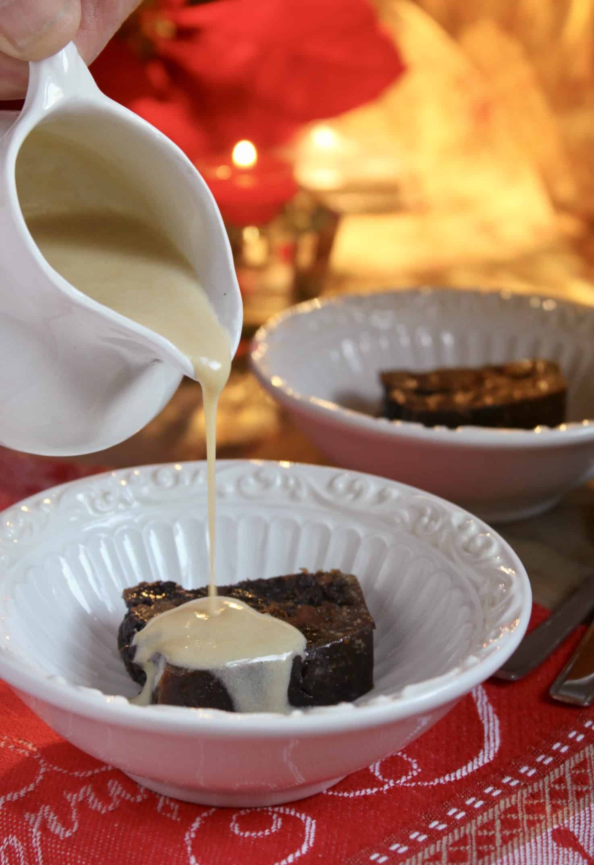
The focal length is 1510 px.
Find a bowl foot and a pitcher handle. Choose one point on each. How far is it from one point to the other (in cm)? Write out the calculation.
Bowl foot: pixel (235, 797), depth ≈ 42.3 cm
Pitcher handle: pixel (59, 80), depth ≈ 41.7 cm
Offset across the image ≈ 20.4 cm
Depth offset = 42.3 - 41.7 = 0.6 cm
Total distance = √(offset across the image² + depth offset²) = √(20.4² + 0.6²) = 20.4 cm
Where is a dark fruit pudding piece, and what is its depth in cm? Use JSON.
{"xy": [282, 600], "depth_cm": 49.5}
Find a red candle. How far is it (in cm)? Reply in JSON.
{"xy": [248, 184], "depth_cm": 75.7}
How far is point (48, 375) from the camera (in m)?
0.430
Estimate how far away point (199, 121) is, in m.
0.793
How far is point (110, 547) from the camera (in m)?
0.507
